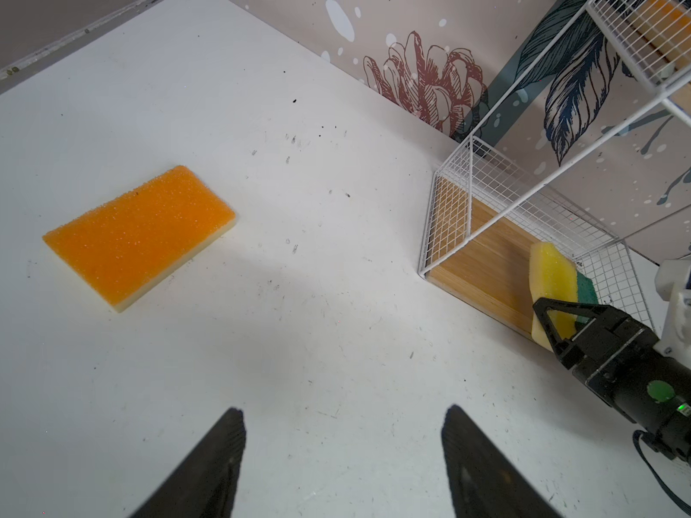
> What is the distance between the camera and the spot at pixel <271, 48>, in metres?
About 0.446 metres from the camera.
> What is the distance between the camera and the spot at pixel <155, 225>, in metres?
About 0.234 metres from the camera.
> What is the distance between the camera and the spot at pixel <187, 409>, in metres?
About 0.208 metres from the camera.
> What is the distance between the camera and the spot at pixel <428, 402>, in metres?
About 0.288 metres from the camera.
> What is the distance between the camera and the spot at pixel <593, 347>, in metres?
About 0.260 metres from the camera.
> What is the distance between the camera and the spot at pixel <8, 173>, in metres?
About 0.223 metres from the camera.
